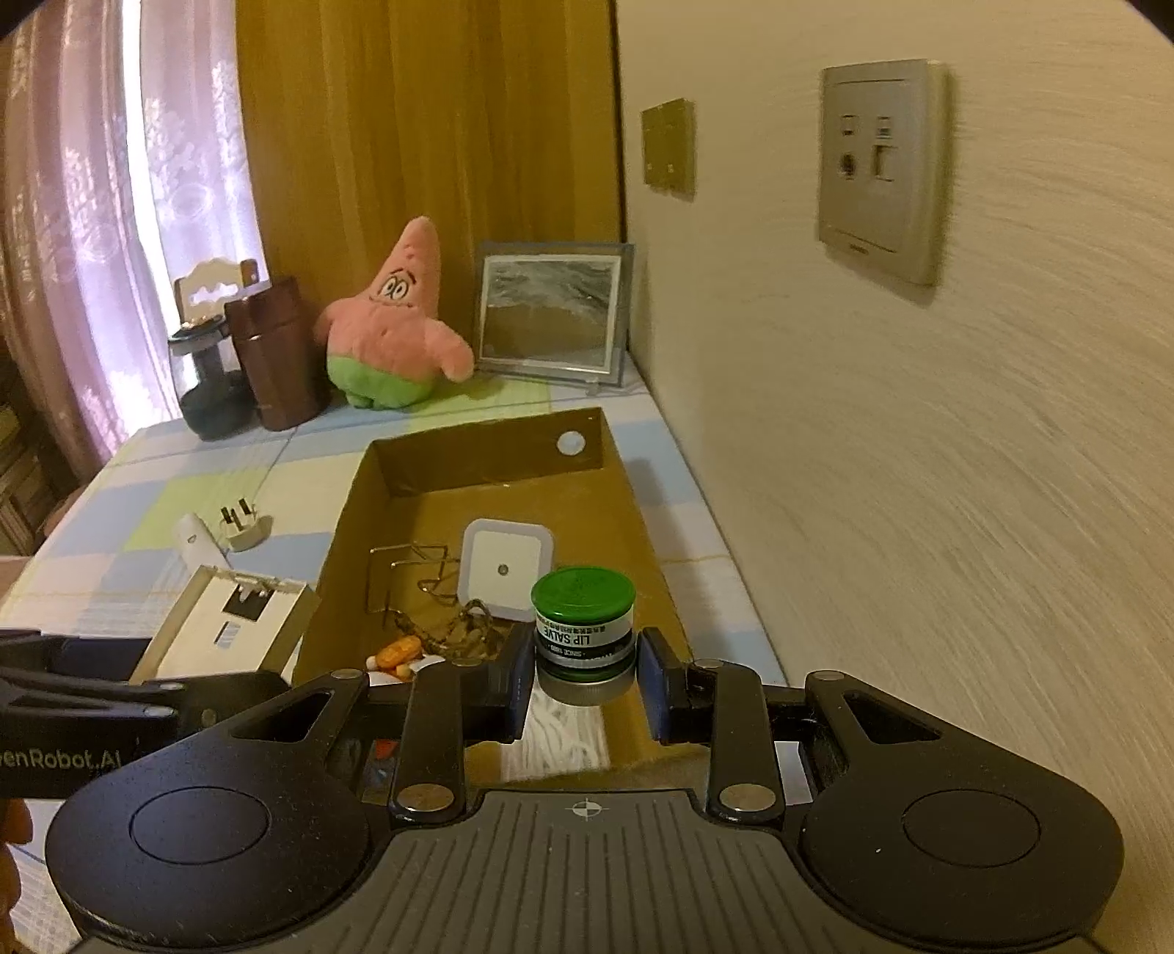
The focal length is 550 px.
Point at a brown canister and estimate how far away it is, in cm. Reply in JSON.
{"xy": [283, 362], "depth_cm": 63.2}
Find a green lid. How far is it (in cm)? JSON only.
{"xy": [572, 594], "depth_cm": 13.9}
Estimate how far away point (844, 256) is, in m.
0.21
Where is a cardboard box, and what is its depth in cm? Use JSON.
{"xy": [417, 488], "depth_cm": 50.8}
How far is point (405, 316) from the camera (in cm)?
61.9
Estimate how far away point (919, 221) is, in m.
0.14
